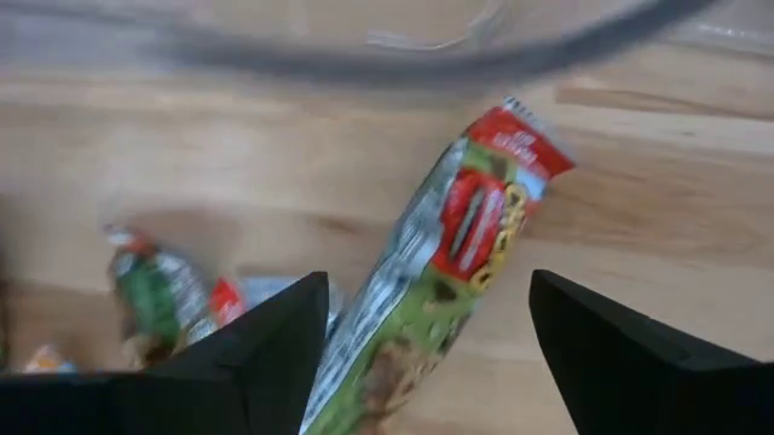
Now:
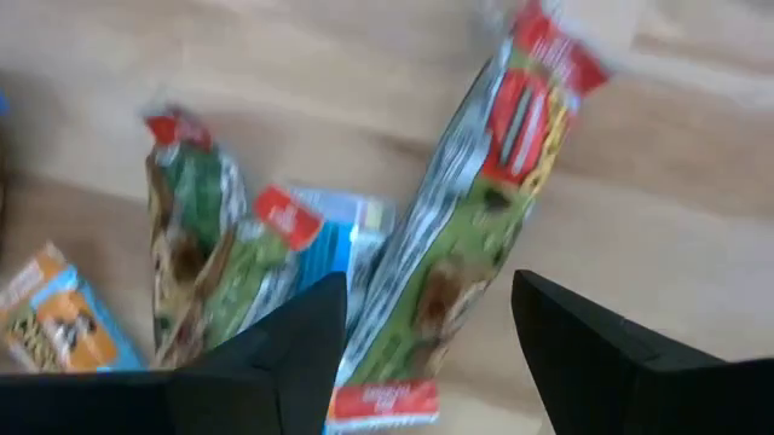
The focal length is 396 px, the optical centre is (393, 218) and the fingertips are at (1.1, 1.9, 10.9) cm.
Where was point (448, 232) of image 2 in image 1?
[399, 312]
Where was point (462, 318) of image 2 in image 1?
[412, 394]
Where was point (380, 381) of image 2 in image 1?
out of view
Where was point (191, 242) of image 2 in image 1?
[154, 343]
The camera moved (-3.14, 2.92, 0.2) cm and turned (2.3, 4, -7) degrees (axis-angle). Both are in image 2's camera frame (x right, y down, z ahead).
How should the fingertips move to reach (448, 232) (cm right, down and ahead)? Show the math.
Same point in image 1: (399, 312)
Lens distortion: small
Without the rotation = (399, 312) rotated by (-2.3, -4, 7) degrees = (359, 328)
Parallax in y = 328 - 232 = 96 px
Pixels from centre = 328 - 218 = 110 px
Depth = (focal length * move down - pixels from centre * move ahead) / parallax = (396 * 2.92 - 110 * 0.2) / 96 = (1156.32 - 22) / 96 = 1134.32 / 96 = 11.8 cm
Right of the camera = (x - centre x) * depth / focal length = (448 - 393) * 11.8 / 396 = 1.6 cm
Down from the camera = (y - centre y) * depth / focal length = (232 - 218) * 11.8 / 396 = 0.4 cm
From the fingertips = (right, down, depth) - fingertips = (1.6, 0.4, 11.8) - (1.1, 1.9, 10.9) = (0.5, -1.5, 0.9) cm
Between the fingers? maybe
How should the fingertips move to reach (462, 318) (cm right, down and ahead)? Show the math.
Same point in image 1: (412, 394)
Lens distortion: small
Without the rotation = (412, 394) rotated by (-2.3, -4, 7) degrees = (361, 413)
Parallax in x = 361 - 462 = -101 px
Pixels from centre = 361 - 393 = -32 px
Depth = (focal length * move right - pixels from centre * move ahead) / parallax = (396 * (-3.14) - (-32) * 0.2) / (-101) = (-1243.44 - (-6.4)) / (-101) = -1237.04 / (-101) = 12.2 cm
Right of the camera = (x - centre x) * depth / focal length = (462 - 393) * 12.2 / 396 = 2.1 cm
Down from the camera = (y - centre y) * depth / focal length = (318 - 218) * 12.2 / 396 = 3.1 cm
From the fingertips = (right, down, depth) - fingertips = (2.1, 3.1, 12.2) - (1.1, 1.9, 10.9) = (1.0, 1.2, 1.3) cm
Between the fingers? maybe
